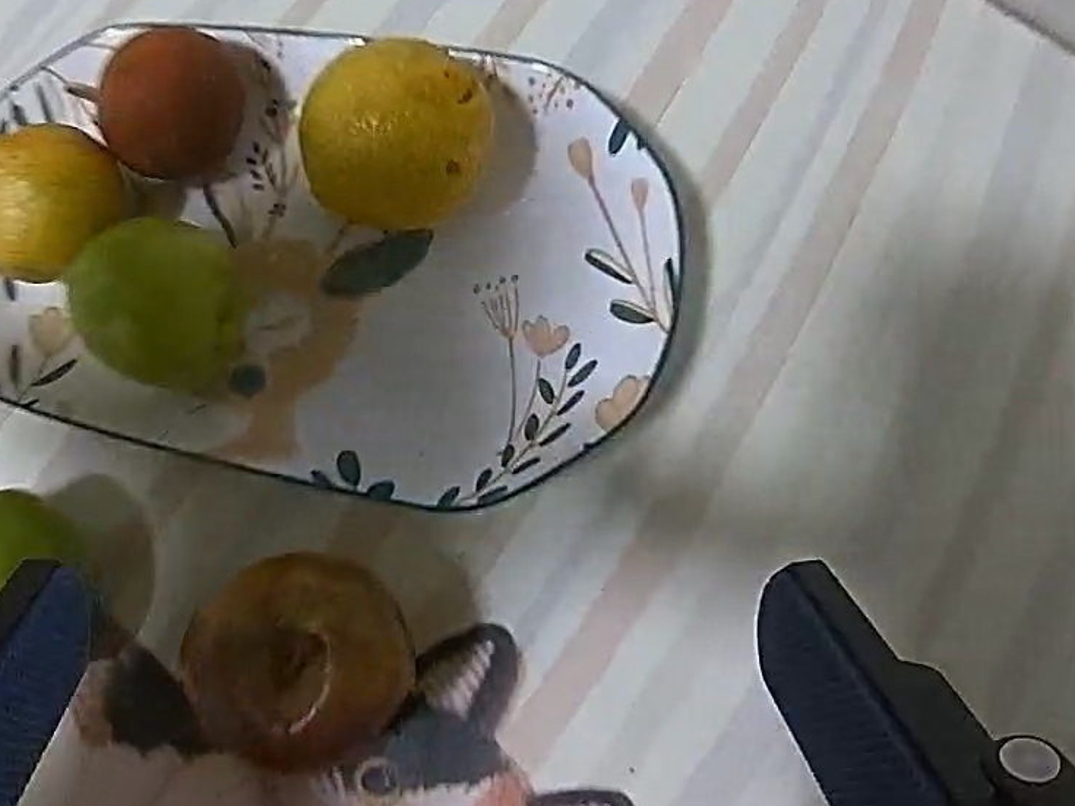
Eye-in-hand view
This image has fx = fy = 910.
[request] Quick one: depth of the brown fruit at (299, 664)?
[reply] 22.5 cm or so.
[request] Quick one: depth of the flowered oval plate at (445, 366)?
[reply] 29.3 cm or so.
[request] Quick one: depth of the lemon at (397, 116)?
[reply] 26.1 cm or so.
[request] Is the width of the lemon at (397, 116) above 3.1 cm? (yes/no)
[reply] Yes
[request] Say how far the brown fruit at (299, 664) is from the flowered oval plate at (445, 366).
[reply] They're about 11.0 cm apart.
